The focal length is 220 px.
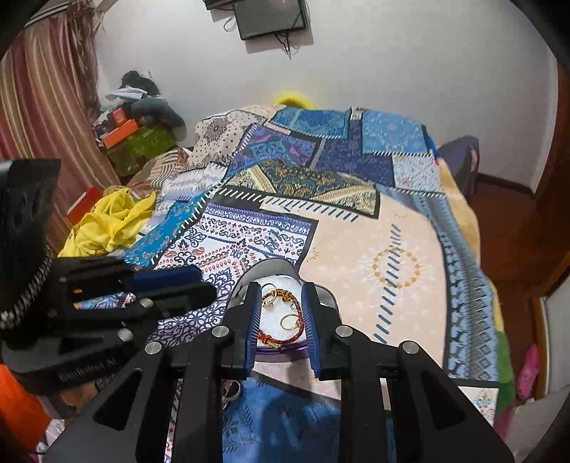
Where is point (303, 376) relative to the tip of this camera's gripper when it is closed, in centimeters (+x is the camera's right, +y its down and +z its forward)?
(2.0, 7.9, 2.3)

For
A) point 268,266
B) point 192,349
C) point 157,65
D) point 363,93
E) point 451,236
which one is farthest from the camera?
point 157,65

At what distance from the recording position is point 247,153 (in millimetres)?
524

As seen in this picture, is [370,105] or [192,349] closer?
[192,349]

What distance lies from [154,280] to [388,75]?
4.613ft

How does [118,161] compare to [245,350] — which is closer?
[245,350]

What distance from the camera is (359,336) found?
74 mm

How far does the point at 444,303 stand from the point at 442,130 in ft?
4.629

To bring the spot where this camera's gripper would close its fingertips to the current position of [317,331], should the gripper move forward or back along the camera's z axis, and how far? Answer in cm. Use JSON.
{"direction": "back", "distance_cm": 4.9}

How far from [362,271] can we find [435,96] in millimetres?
1362

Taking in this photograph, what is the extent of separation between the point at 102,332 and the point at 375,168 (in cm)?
58.1

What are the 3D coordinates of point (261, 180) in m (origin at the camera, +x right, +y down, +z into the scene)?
(-0.026, -0.088, 0.338)

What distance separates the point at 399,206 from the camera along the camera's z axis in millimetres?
284

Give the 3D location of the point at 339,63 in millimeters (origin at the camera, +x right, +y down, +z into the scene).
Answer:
(354, -987, 936)

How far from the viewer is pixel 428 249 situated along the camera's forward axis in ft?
0.705

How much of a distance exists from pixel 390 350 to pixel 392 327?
11.8cm

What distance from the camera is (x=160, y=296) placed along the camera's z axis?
11.2 cm

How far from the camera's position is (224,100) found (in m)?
1.306

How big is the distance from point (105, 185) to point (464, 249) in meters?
2.129

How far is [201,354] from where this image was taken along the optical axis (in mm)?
64

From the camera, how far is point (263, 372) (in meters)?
0.165

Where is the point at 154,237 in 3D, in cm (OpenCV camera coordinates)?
(-19.8, 0.3, 31.4)

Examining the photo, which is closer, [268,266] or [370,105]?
[268,266]

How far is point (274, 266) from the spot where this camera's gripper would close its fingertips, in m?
0.091

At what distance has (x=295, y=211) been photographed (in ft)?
0.946

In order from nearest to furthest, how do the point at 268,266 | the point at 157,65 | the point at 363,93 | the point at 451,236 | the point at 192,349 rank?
the point at 192,349 < the point at 268,266 < the point at 451,236 < the point at 363,93 < the point at 157,65

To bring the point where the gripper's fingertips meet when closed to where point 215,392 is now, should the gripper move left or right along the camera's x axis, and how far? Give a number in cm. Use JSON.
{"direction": "left", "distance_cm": 1.9}
